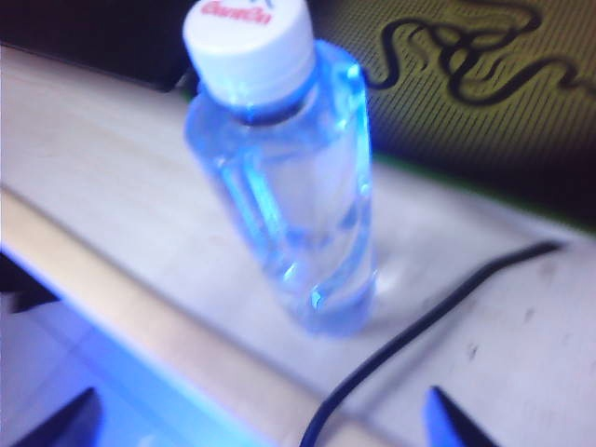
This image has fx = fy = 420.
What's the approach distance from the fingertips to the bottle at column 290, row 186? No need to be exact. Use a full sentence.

In the gripper's forward direction, the gap from the tips to the bottle at column 290, row 186 measures 2 in.

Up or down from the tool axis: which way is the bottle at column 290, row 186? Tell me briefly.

Move up.

